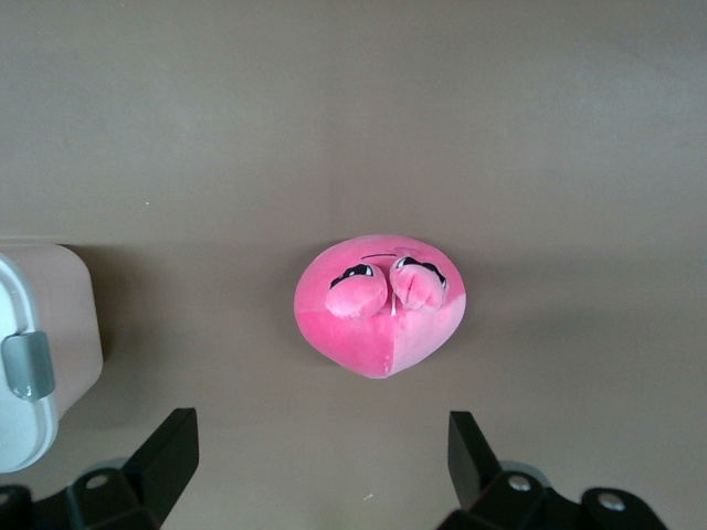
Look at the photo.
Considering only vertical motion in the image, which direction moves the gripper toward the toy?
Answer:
up
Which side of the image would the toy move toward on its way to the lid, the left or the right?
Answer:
left
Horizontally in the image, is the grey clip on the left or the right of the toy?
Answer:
left
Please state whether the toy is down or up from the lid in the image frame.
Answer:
up
